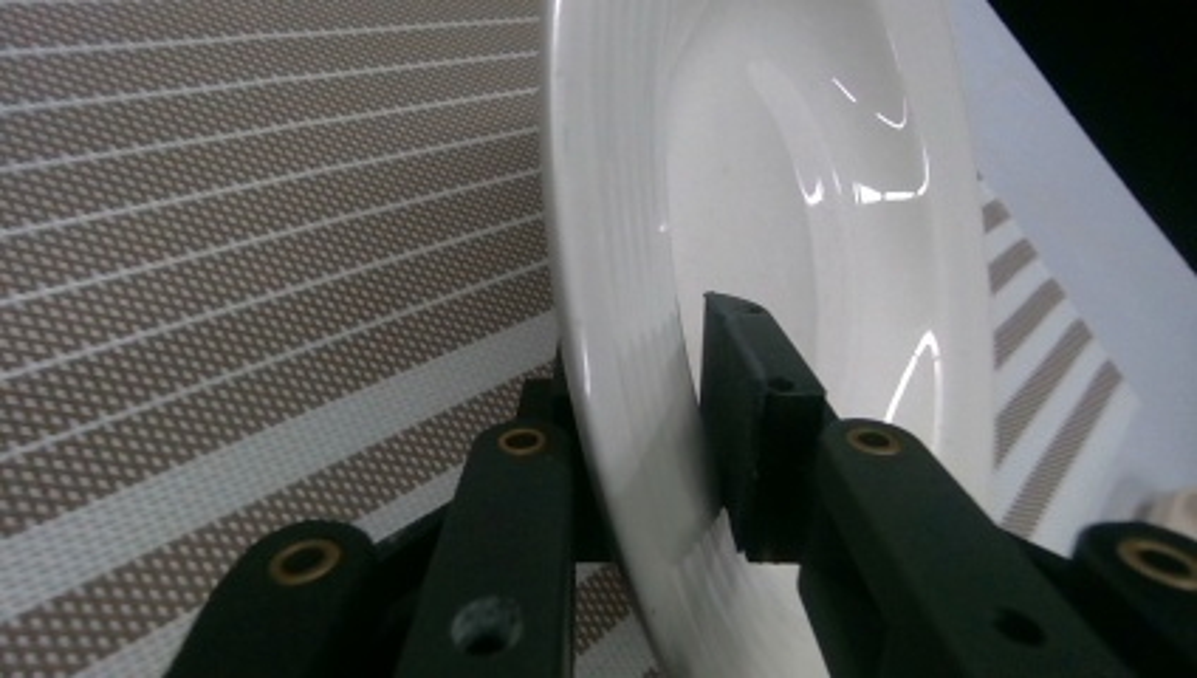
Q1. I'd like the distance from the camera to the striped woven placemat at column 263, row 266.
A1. 124mm

